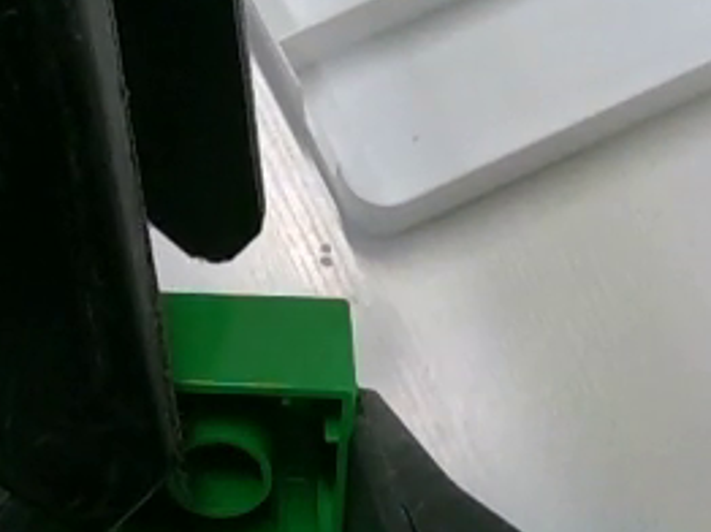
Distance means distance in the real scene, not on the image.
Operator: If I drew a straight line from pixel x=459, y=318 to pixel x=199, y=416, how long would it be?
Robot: 29.0 cm
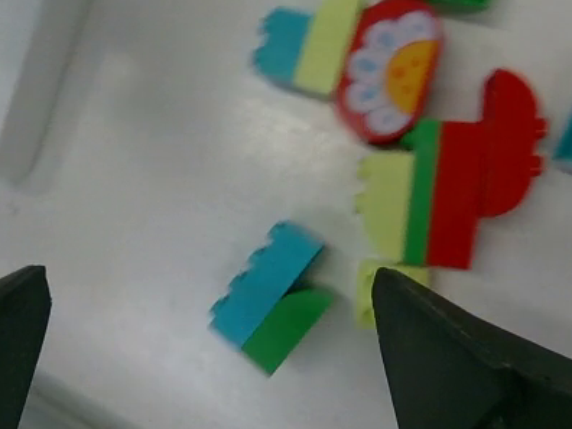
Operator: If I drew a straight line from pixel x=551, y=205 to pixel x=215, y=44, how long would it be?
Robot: 18.1 cm
